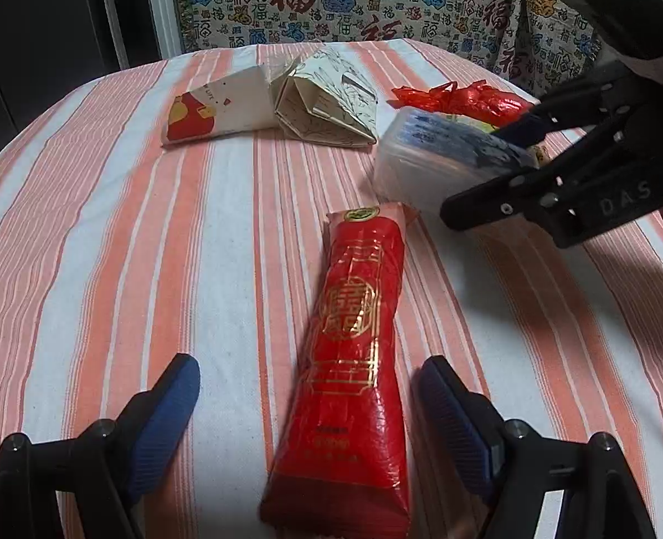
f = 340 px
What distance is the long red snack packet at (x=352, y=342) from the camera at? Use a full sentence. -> From where the picture was taken, the long red snack packet at (x=352, y=342) is about 104 millimeters away.
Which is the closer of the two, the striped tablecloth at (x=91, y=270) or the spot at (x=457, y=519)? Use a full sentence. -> Of the striped tablecloth at (x=91, y=270) and the spot at (x=457, y=519), the lower depth value goes to the spot at (x=457, y=519).
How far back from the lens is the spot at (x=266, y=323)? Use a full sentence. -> The spot at (x=266, y=323) sits 134 millimeters from the camera.
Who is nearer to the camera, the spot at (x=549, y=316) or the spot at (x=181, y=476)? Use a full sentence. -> Looking at the spot at (x=549, y=316) and the spot at (x=181, y=476), what sits nearer the lens is the spot at (x=181, y=476).
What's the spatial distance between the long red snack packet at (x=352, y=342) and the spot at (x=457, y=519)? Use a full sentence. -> Taking depth into account, the long red snack packet at (x=352, y=342) and the spot at (x=457, y=519) are 78 millimeters apart.
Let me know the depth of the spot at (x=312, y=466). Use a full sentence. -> The scene depth at the spot at (x=312, y=466) is 85 millimeters.
